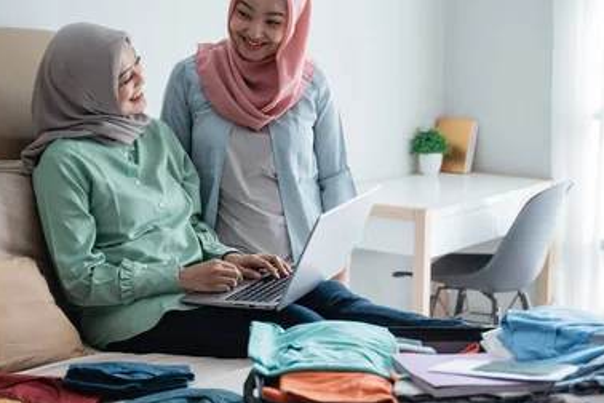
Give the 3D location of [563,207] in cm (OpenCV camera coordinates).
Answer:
(94, 2, 383)

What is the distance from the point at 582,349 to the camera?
1.71m

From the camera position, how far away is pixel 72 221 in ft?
7.21

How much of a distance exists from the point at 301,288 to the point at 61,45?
723 millimetres

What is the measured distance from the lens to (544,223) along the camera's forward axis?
335 cm

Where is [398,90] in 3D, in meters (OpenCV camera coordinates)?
(0.36, -0.41, 3.92)

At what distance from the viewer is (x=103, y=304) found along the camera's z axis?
7.34ft

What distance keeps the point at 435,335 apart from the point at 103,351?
716 millimetres

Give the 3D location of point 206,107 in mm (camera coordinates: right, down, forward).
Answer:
(-239, -235, 2691)

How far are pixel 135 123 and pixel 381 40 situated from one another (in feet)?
5.24

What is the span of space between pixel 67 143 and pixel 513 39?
219cm

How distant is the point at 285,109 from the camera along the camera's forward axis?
2709mm

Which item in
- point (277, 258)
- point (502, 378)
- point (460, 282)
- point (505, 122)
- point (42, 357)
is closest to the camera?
point (502, 378)

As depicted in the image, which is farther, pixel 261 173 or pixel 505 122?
pixel 505 122

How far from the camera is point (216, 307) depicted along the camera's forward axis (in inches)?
88.8

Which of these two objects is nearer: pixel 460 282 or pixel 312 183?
pixel 312 183

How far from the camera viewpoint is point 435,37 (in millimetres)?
4106

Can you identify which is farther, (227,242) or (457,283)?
(457,283)

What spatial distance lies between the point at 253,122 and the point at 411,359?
1062 mm

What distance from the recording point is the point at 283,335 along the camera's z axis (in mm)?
1872

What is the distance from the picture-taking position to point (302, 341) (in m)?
1.80

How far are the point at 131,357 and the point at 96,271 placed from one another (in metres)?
0.19

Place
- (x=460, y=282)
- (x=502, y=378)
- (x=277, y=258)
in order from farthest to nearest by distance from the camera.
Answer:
(x=460, y=282)
(x=277, y=258)
(x=502, y=378)
